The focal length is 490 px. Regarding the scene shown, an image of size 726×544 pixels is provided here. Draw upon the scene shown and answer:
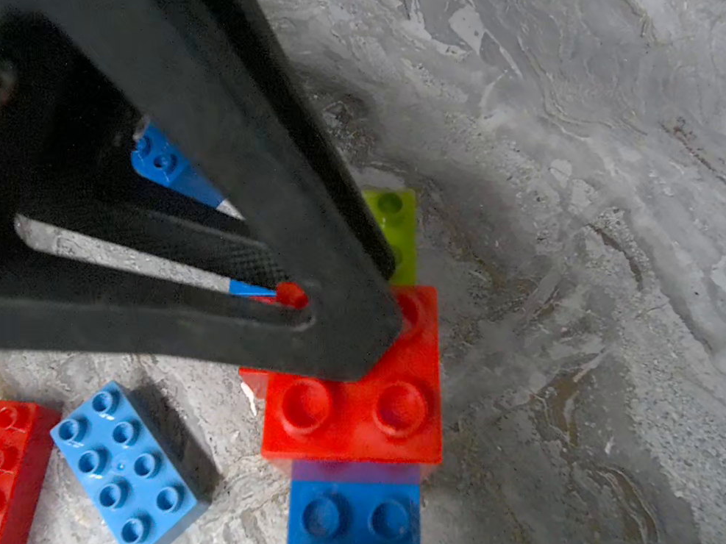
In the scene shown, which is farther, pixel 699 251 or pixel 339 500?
pixel 699 251

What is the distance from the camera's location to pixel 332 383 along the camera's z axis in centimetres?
8.7

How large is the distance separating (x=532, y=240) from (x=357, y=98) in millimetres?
126

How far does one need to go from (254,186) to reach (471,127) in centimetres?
24.2

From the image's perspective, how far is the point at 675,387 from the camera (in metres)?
0.224

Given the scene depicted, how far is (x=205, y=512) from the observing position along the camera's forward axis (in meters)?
0.201

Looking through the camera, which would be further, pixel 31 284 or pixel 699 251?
pixel 699 251

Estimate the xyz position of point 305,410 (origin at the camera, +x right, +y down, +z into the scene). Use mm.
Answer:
(-10, 23, 86)

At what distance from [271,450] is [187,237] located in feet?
0.155

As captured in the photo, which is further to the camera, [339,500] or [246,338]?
[339,500]

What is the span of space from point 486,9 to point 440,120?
88 mm

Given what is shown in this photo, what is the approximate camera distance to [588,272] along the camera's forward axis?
9.82 inches

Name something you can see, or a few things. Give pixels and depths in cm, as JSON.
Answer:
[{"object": "red brick", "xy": [354, 411], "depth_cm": 8.6}, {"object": "blue brick", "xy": [352, 522], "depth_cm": 9.8}]

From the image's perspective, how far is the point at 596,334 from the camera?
235 millimetres

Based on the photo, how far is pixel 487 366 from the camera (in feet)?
0.750

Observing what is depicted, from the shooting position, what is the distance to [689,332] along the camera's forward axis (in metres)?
0.235

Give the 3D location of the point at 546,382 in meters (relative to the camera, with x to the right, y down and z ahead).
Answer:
(0.083, 0.048, 0.225)

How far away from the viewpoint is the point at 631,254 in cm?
25.3
